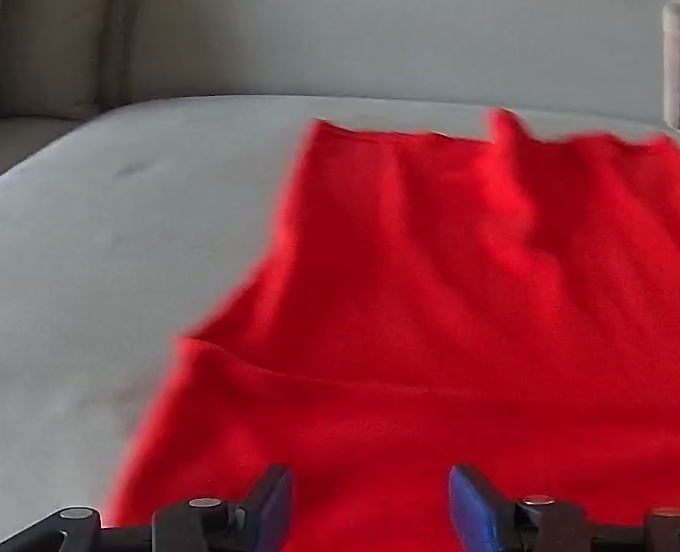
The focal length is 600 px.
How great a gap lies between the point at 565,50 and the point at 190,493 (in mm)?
617

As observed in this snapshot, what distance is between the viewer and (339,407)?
0.226 metres

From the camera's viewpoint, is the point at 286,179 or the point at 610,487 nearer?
the point at 610,487

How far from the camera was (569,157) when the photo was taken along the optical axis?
1.551 ft

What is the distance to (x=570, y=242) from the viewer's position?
0.361 meters

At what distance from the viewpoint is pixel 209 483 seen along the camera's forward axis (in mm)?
198

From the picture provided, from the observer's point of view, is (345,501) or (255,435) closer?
(345,501)

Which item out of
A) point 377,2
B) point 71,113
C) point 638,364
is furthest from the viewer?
point 71,113

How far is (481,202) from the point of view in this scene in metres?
0.422

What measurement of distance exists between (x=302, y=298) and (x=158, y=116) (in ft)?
1.458

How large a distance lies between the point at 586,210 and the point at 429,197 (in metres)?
0.116

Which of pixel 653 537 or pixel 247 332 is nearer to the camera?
pixel 653 537

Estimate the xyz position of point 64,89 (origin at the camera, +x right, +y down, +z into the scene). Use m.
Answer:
(-0.386, -0.268, 0.738)

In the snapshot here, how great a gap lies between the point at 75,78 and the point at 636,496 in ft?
2.699

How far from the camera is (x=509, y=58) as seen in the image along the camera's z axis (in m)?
0.632

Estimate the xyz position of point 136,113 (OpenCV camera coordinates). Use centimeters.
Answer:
(-24.7, -20.1, 67.0)

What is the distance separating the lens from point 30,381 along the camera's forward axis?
10.23 inches

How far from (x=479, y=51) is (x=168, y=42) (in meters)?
0.423

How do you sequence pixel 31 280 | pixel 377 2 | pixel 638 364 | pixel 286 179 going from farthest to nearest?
1. pixel 377 2
2. pixel 286 179
3. pixel 31 280
4. pixel 638 364

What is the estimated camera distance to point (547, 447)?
0.202 meters

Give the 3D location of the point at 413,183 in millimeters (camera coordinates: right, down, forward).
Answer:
(56, -72, 451)

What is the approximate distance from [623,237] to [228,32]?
57.9cm

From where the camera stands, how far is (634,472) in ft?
0.610
